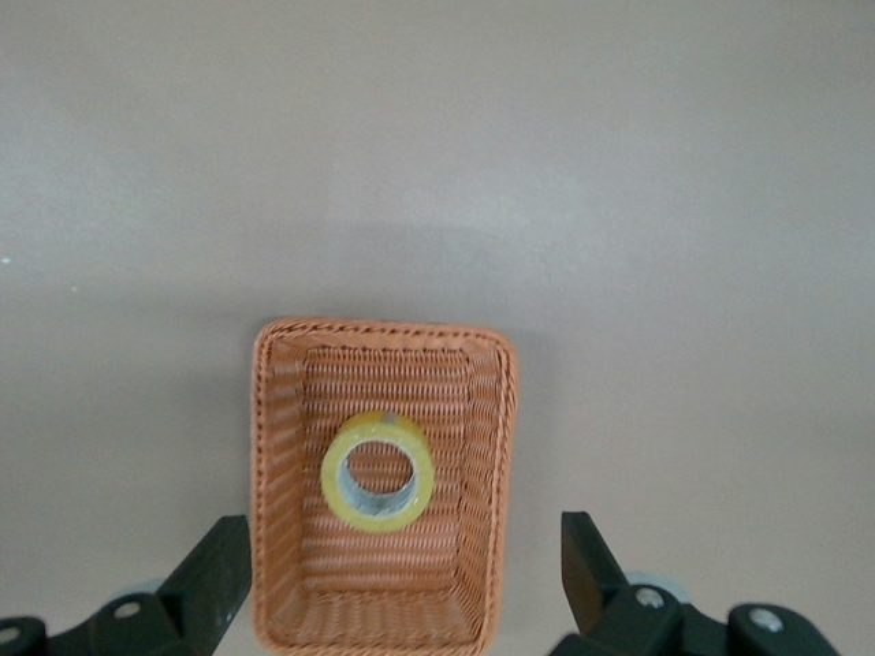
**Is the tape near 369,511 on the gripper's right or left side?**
My answer: left.

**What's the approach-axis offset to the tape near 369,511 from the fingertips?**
Roughly 0.346 m ahead of the tips.

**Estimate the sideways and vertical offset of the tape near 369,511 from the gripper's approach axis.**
Go 0.057 m left and 0.162 m down.

